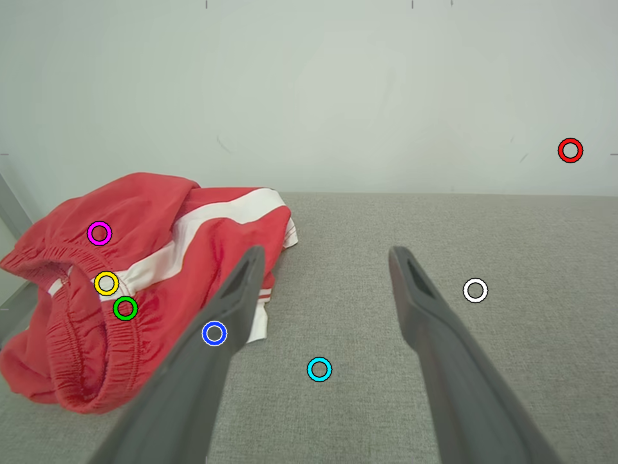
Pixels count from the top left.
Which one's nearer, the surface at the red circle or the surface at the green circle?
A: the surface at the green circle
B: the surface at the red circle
A
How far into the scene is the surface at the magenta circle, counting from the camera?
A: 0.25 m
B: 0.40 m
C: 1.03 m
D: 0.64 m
A
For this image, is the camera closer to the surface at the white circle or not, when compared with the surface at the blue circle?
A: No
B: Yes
A
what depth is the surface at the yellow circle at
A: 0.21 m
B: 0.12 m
A
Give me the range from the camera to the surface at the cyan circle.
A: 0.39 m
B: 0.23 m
B
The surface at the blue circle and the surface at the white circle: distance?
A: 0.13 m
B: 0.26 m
B
